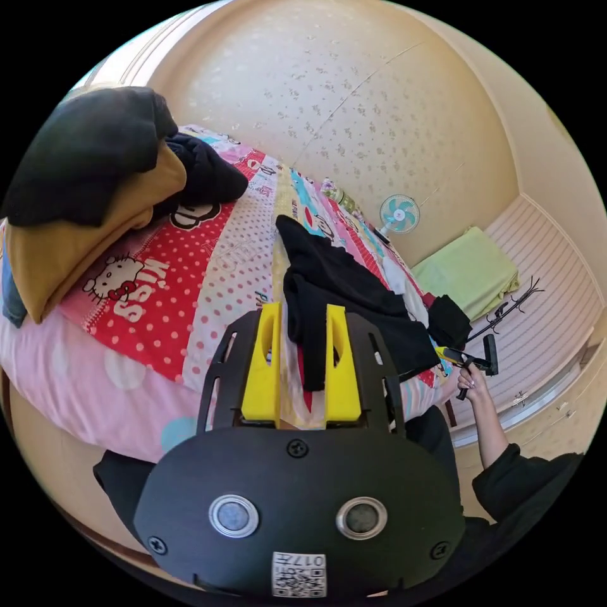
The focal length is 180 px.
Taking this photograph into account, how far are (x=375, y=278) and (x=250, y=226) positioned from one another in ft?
1.57

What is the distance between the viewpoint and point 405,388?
0.36 m

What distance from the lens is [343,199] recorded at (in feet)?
4.35

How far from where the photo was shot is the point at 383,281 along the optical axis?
2.475 ft

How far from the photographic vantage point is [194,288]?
204 millimetres

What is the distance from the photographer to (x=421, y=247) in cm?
203.3

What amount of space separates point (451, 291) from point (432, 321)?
5.250 ft

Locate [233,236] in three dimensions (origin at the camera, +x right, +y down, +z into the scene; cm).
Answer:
(-14.0, -14.2, 31.3)

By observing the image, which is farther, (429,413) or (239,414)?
(429,413)

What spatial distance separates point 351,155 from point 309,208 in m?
1.04

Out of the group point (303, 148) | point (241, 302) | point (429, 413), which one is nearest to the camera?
point (241, 302)

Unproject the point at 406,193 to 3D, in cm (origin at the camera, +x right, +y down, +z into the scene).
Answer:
(105.5, -120.7, 144.2)

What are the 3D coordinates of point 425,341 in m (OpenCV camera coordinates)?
(0.376, 0.102, 0.477)

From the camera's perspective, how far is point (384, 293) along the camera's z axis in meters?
0.57

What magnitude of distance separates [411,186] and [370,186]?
480mm

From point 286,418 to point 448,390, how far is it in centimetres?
79.7

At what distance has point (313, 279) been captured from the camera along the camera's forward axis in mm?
318

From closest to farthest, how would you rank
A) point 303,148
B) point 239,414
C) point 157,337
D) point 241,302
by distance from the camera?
point 239,414 < point 157,337 < point 241,302 < point 303,148

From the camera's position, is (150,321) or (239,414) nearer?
(239,414)

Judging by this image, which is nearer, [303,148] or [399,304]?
[399,304]

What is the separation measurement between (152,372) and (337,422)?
16.9cm

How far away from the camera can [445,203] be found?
149.6 centimetres

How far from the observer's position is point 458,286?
5.675ft
